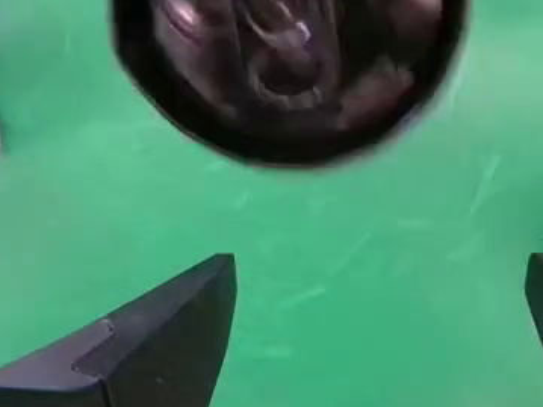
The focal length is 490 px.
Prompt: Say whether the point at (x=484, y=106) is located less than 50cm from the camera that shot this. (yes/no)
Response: yes

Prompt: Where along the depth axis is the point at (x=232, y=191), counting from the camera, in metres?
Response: 0.276m

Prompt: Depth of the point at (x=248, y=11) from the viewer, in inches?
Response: 6.5in

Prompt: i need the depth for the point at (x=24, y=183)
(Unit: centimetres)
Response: 30.8cm

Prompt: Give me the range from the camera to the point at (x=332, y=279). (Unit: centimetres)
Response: 28.9cm

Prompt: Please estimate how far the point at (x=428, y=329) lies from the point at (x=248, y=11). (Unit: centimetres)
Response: 21.4cm

